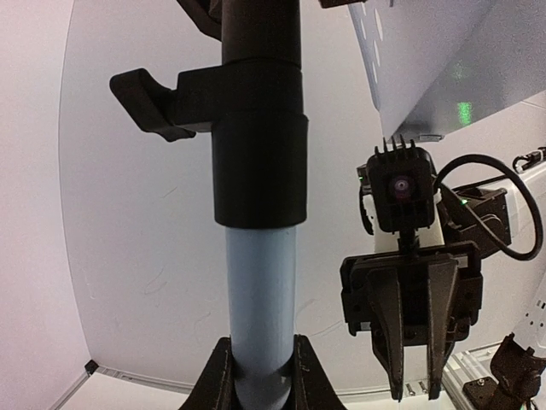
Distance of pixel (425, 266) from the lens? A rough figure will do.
0.16 meters
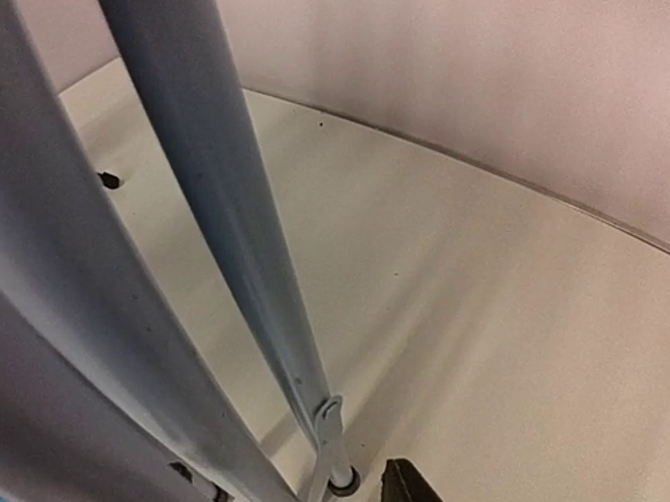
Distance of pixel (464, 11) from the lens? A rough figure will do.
0.36 meters
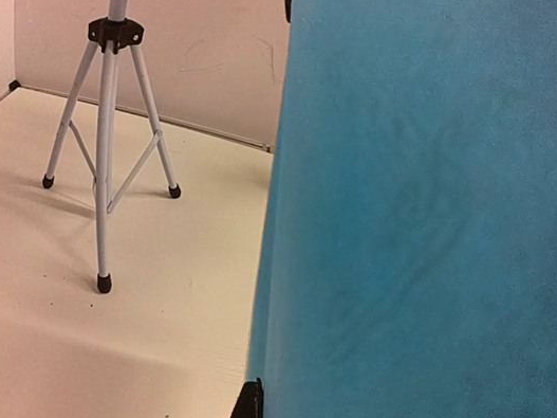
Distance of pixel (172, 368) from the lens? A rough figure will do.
0.40 meters
